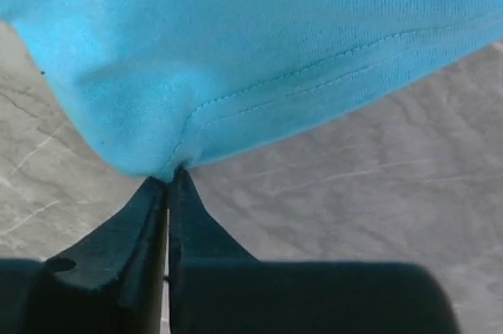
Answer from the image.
(1) How far left or right should I steer the arm to line up with the turquoise cloth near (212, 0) (meters)? Round it. Leave out the unit. Use signs: + is right.
Solution: +0.01
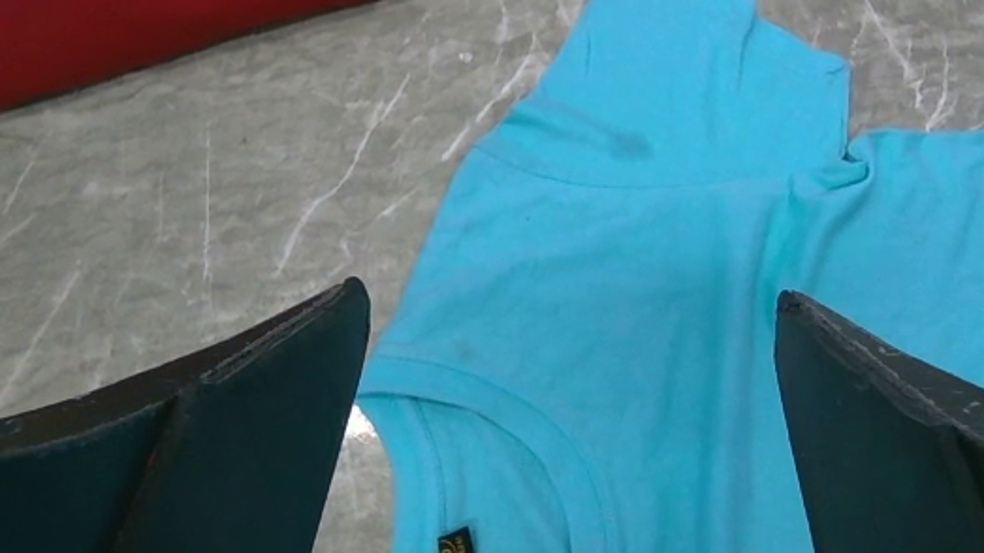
(2) How far left or right should I steer the arm to line up with the small dark label (meters)? Round it. Leave out the unit. Positive means right.
Solution: -0.06
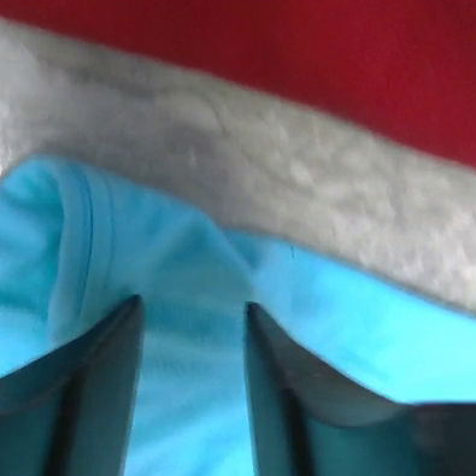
(3) How far left or right should I steer the arm to line up with the turquoise cloth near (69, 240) (meters)? Round it. Leave out the unit. Count right as positive.
Solution: -0.03
